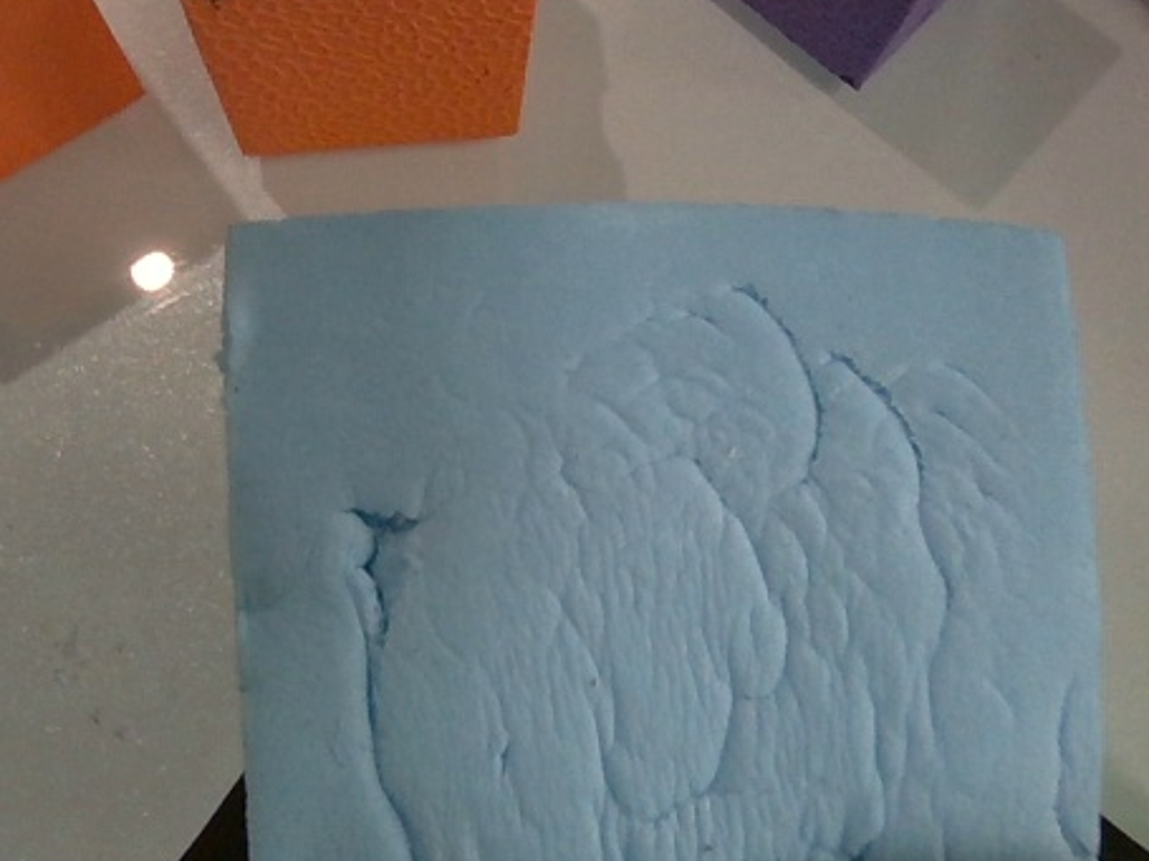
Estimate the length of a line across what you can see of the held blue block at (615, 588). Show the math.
Real size: about 5.5 cm
Opposite edges: (236, 588), (1097, 588)
Apparent size = 1097 - 236 = 861 px
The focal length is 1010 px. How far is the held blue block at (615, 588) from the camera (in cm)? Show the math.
Distance from the camera = focal length * real size / apparent size = 1010 * 5.5 / 861 = 6.5 cm
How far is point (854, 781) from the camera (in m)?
0.062
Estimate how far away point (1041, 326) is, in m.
0.067
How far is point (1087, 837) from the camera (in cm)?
6.3
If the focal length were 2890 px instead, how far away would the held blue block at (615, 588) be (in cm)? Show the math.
Distance from the camera = focal length * real size / apparent size = 2890 * 5.5 / 861 = 18.5 cm
